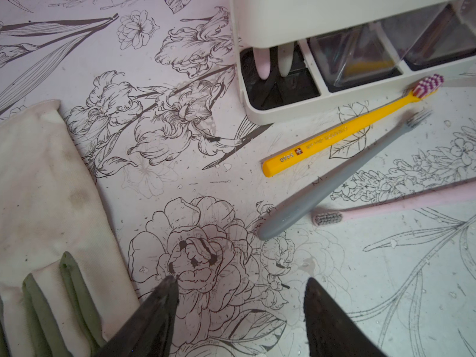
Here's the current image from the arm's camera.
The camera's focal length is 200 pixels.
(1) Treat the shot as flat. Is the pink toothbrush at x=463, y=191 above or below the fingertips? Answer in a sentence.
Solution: In the shot, the pink toothbrush at x=463, y=191 is above the fingertips.
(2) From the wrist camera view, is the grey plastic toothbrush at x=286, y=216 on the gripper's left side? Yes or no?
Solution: No.
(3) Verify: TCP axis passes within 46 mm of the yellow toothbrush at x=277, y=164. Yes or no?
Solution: Yes.
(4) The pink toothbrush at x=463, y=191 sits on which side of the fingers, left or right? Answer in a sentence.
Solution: To reach the pink toothbrush at x=463, y=191, the hand has to go right.
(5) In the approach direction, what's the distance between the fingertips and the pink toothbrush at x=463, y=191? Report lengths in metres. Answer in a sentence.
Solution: In the gripper's forward direction, the gap from the tips to the pink toothbrush at x=463, y=191 measures 0.074 m.
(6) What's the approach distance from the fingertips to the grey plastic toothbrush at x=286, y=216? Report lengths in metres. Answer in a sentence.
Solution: Depth-wise, along the approach, the grey plastic toothbrush at x=286, y=216 lies in front of the fingers by 0.070 m.
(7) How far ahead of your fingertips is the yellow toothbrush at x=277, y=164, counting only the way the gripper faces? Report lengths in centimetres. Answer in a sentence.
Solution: The yellow toothbrush at x=277, y=164 lies ahead of the gripper tips, along the gripper axis, by 10.0 cm.
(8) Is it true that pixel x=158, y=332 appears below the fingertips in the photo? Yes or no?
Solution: Yes.
